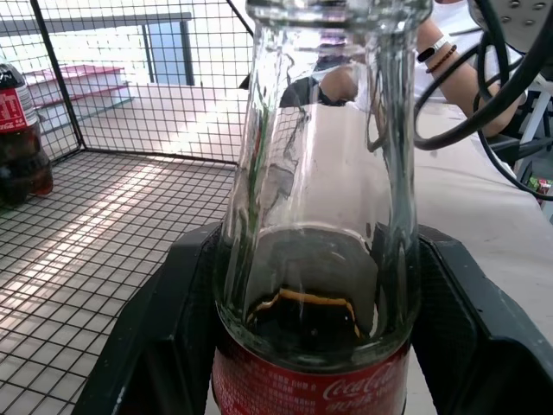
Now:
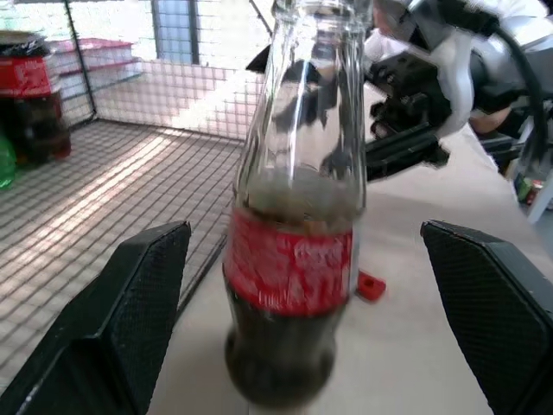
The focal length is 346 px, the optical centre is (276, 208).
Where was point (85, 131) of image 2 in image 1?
[71, 164]
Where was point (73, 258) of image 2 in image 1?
[51, 315]
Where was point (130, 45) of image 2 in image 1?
[119, 70]
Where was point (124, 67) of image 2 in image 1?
[113, 93]
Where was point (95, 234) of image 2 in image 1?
[77, 283]
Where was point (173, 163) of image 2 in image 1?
[165, 193]
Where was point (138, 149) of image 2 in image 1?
[127, 179]
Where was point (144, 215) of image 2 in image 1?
[133, 256]
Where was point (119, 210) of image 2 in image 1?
[105, 251]
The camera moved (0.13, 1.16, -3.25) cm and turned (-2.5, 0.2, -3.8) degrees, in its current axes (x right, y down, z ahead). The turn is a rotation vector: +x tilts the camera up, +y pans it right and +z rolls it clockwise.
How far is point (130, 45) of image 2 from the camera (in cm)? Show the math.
In image 1: (119, 70)
Lens distortion: small
Without the rotation = (119, 70) rotated by (2.5, -0.2, 3.8) degrees = (125, 42)
Parallax in x = 125 - 130 = -5 px, too small to triangulate
Depth: about 62.1 cm
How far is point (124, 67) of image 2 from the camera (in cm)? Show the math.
In image 1: (113, 93)
Lens distortion: small
Without the rotation = (113, 93) rotated by (2.5, -0.2, 3.8) degrees = (117, 65)
Parallax in x = 117 - 124 = -7 px, too small to triangulate
Depth: about 62.1 cm
